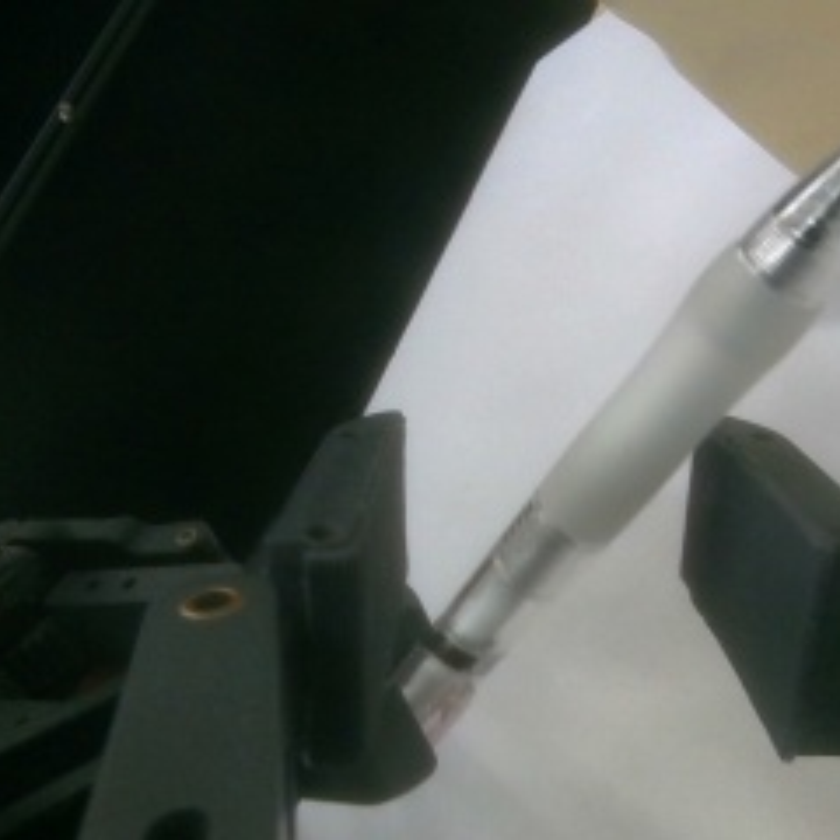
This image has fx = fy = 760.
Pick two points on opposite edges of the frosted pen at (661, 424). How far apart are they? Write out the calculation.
Actual span ~ 1.1 cm
Edges: (619, 386), (689, 449)
Span in the image = sqrt((689 - 619)**2 + (449 - 386)**2) = 94 px
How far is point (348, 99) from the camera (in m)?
1.241
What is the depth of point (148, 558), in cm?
16.4
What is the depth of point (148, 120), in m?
1.133
